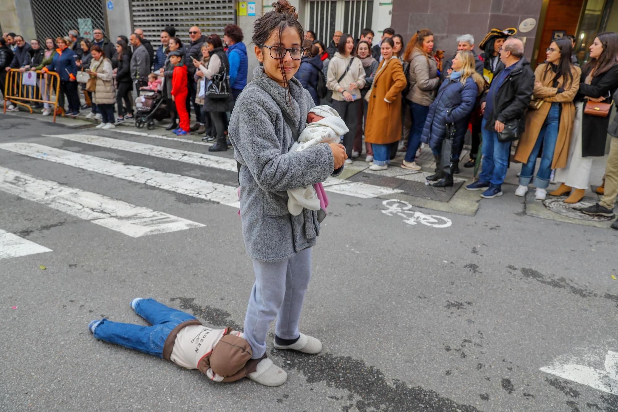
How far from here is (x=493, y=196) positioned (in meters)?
5.95

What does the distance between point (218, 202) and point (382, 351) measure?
128 inches

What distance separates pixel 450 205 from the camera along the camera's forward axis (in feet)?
18.4

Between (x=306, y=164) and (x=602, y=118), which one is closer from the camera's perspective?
(x=306, y=164)

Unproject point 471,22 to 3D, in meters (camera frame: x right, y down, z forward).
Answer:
(3.14, -3.55, 8.59)

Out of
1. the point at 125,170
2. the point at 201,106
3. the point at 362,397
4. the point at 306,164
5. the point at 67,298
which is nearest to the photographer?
the point at 306,164

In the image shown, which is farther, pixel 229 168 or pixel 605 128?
pixel 229 168

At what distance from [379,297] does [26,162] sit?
6.30m

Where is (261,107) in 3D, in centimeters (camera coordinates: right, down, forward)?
(-21, -44, 197)

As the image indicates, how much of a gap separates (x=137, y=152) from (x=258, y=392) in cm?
645

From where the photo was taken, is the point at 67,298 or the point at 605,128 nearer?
the point at 67,298

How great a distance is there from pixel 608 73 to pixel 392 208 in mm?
2931

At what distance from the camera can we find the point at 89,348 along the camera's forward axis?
2775 millimetres

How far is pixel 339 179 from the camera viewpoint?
671 centimetres

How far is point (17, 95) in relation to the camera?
40.8 feet

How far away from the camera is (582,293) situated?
3.59m

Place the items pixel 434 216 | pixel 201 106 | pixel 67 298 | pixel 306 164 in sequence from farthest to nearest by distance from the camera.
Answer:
pixel 201 106, pixel 434 216, pixel 67 298, pixel 306 164

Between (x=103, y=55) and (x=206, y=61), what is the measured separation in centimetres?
302

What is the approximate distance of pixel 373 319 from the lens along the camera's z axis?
317cm

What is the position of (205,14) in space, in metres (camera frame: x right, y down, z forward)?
(-2.89, -5.33, 12.35)

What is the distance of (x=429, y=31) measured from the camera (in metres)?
6.87

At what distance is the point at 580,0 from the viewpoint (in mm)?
9648

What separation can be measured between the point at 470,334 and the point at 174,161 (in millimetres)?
5751
